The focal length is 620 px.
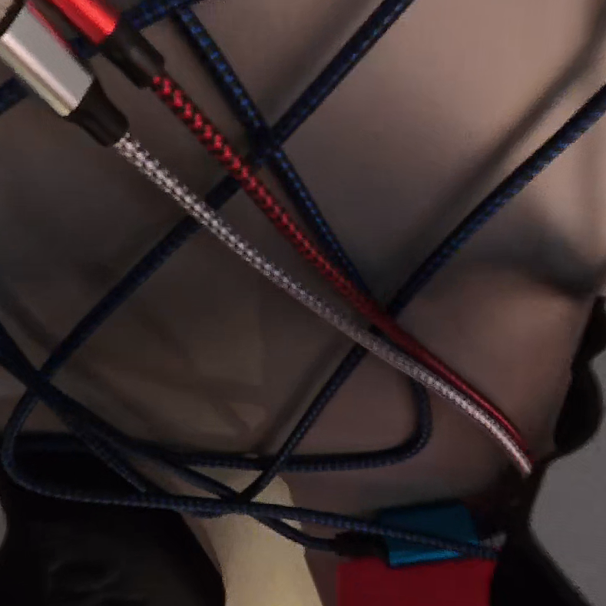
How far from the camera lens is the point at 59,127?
110mm

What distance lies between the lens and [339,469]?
16.7 centimetres

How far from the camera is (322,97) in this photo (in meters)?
0.10

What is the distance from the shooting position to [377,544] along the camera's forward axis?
18.7 centimetres

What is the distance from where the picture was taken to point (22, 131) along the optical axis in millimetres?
110

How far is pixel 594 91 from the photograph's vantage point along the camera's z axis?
0.11 m

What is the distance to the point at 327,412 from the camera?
16.0 centimetres
